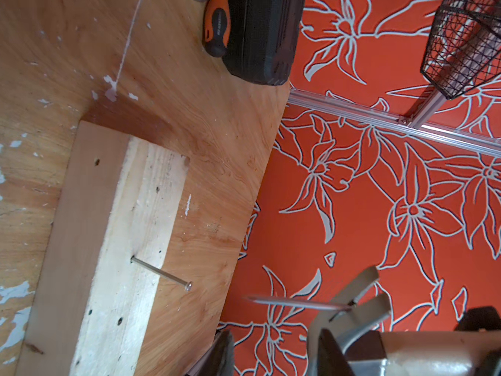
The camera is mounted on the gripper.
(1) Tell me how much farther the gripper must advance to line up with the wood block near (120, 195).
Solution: 8.1 cm
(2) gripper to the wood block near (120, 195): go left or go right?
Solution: Left
